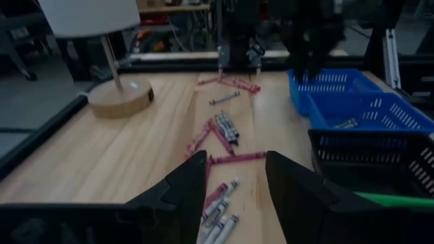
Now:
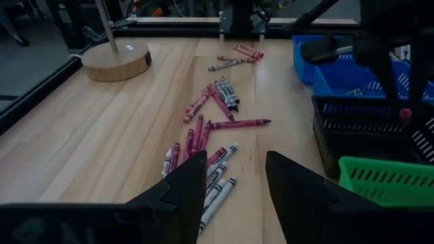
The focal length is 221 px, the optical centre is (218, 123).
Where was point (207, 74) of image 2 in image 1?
[207, 109]
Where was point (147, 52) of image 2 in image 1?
[150, 89]
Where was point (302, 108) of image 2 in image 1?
[300, 140]
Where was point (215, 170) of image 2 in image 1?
[217, 207]
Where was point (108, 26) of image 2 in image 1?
[113, 64]
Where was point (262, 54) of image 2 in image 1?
[259, 87]
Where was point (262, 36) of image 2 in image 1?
[258, 70]
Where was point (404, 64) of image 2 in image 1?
[395, 94]
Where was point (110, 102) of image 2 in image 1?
[114, 139]
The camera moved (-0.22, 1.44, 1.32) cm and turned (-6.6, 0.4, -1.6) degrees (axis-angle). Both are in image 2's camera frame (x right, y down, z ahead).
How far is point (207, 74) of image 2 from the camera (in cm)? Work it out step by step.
Match in image 1: (207, 109)
Lens distortion: small
Corrected for the turn = (207, 109) rotated by (6.6, -0.4, 1.6) degrees = (206, 83)
Disparity in y = 83 - 74 = 9 px, too small to triangulate
Estimated depth ≈ 45.5 cm
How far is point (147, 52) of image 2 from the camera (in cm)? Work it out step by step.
Match in image 1: (150, 89)
Lens distortion: small
Corrected for the turn = (150, 89) rotated by (6.6, -0.4, 1.6) degrees = (148, 60)
Disparity in y = 60 - 52 = 8 px, too small to triangulate
Estimated depth ≈ 47.4 cm
